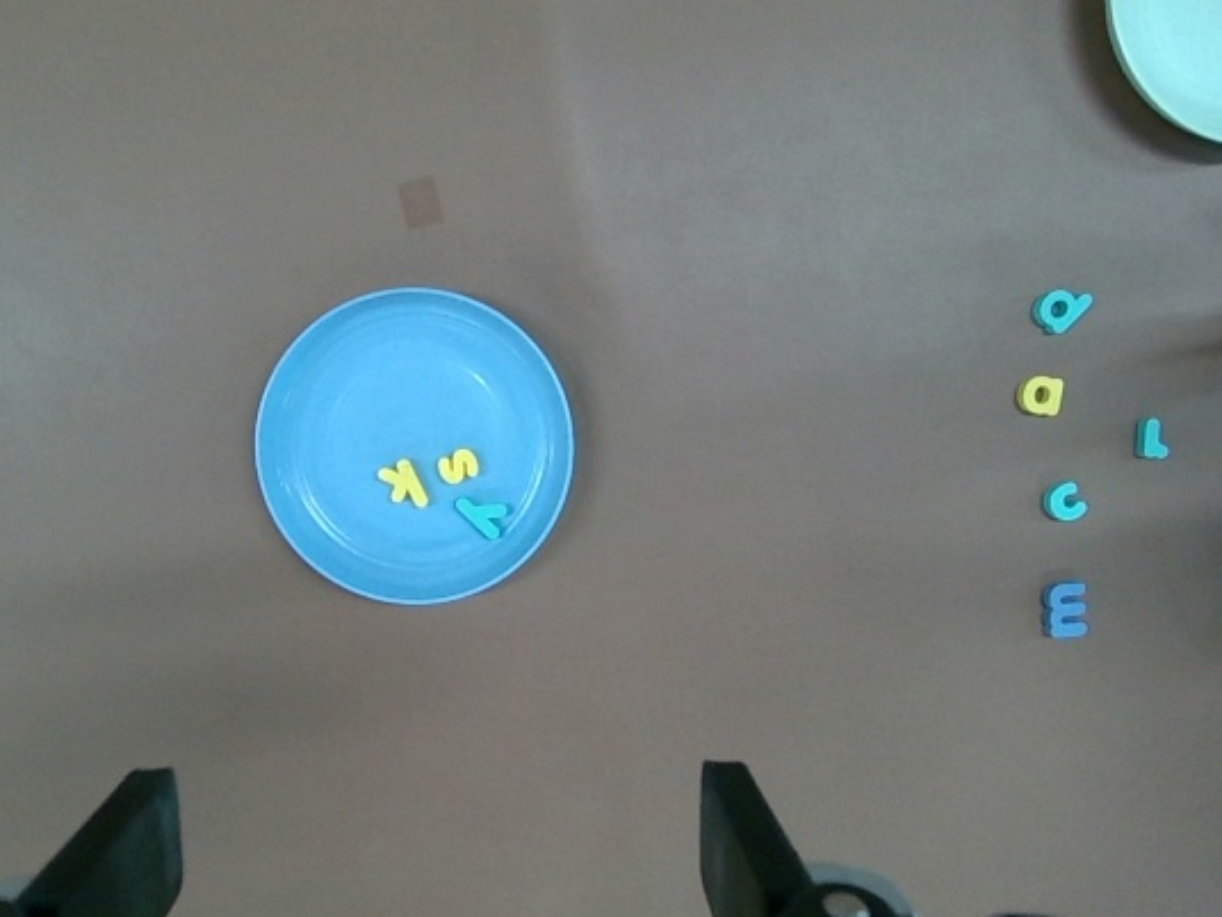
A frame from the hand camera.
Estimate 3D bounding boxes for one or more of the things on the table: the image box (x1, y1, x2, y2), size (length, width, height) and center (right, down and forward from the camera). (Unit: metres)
- blue plate: [255, 287, 575, 604], [0.193, 0.193, 0.019], [-0.123, -0.007, 0.551] m

